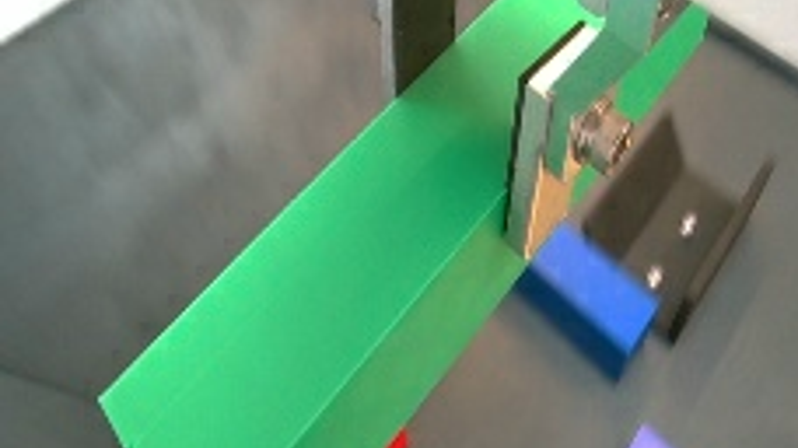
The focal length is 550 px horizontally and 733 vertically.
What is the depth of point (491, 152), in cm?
15.3
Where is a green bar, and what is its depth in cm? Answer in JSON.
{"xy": [246, 425], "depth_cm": 12.2}
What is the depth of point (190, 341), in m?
0.13
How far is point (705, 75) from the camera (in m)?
0.51
